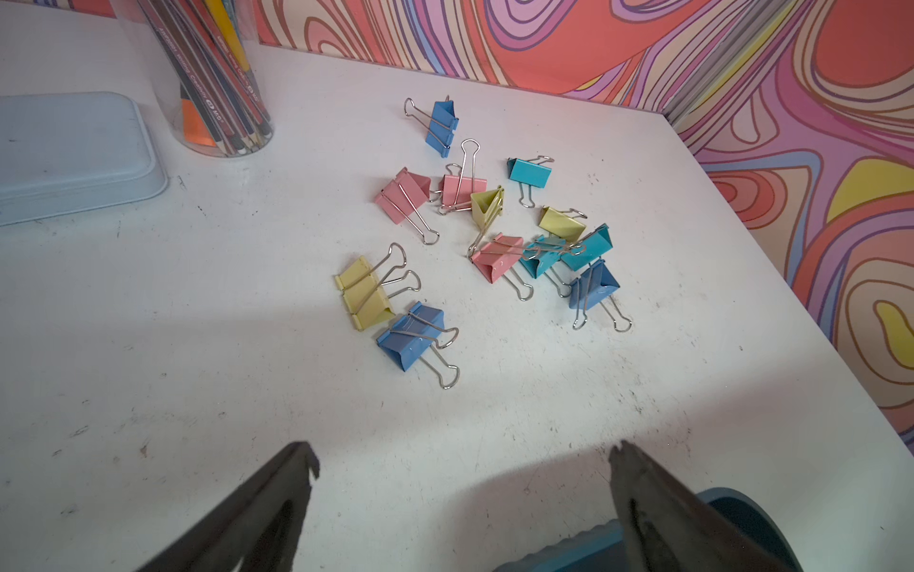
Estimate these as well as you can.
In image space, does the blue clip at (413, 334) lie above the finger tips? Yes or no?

yes

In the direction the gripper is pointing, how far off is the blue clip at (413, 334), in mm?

146 mm

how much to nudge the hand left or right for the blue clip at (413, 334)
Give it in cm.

left: 3.5 cm

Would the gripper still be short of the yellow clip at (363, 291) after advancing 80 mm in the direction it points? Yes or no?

yes

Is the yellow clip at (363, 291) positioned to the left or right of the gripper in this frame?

left

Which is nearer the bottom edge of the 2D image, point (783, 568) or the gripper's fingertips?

point (783, 568)

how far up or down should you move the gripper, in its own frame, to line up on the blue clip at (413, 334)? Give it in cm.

down: 6.2 cm

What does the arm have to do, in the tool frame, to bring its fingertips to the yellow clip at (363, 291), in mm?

left: 79 mm, down: 40 mm, forward: 172 mm

